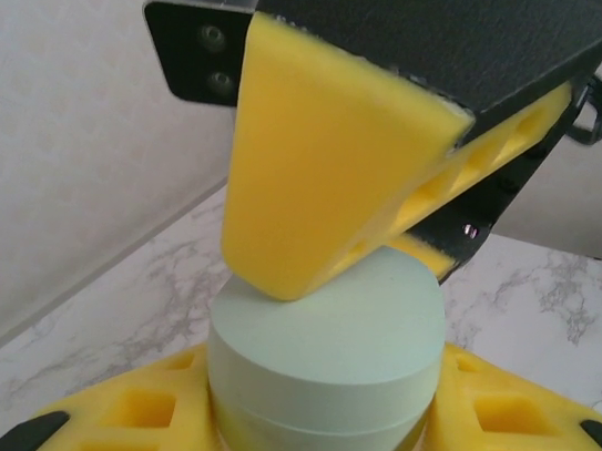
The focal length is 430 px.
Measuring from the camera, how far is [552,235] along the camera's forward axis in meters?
0.685

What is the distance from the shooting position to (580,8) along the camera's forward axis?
2.31 inches

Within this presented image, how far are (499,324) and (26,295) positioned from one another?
1.997 feet

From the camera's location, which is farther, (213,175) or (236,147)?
(213,175)

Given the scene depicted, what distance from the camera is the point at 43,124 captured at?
0.541m

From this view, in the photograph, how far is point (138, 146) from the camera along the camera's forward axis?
676 mm

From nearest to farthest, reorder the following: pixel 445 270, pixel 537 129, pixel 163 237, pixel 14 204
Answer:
pixel 537 129
pixel 445 270
pixel 14 204
pixel 163 237

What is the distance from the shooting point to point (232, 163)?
0.213ft

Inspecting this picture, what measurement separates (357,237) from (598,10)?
46 millimetres

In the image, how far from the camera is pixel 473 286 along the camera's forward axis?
0.566m

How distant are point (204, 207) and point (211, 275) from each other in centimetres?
18.6

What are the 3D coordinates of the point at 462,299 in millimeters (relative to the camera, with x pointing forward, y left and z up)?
(547, -209, -96)

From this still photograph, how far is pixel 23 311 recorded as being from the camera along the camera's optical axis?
1.893ft

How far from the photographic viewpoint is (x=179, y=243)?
683 mm

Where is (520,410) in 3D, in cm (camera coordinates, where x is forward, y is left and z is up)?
(6.3, -3.4, -2.8)

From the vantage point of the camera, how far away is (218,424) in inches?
2.67

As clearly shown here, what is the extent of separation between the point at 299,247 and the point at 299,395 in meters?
0.020

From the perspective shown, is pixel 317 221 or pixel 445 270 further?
pixel 445 270

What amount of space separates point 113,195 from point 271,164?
2.168 feet

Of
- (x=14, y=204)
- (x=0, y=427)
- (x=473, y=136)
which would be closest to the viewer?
(x=473, y=136)

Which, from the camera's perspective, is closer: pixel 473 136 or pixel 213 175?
pixel 473 136

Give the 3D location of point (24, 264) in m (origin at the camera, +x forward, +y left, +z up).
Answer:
(0.566, 0.356, -0.050)

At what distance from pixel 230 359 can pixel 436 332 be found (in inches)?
1.24
